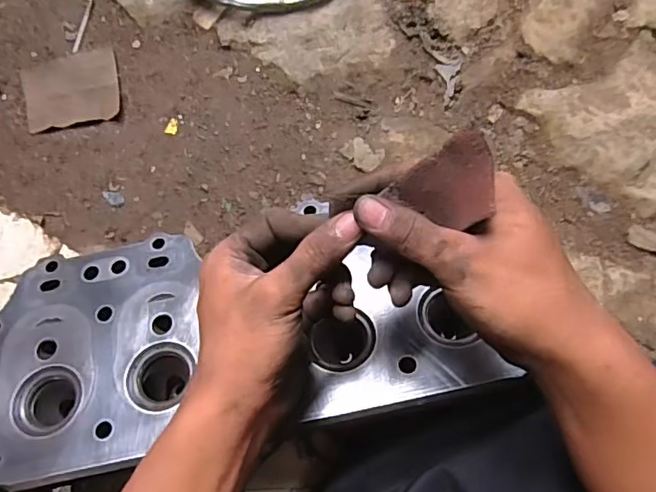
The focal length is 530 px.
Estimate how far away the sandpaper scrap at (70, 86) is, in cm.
54.8
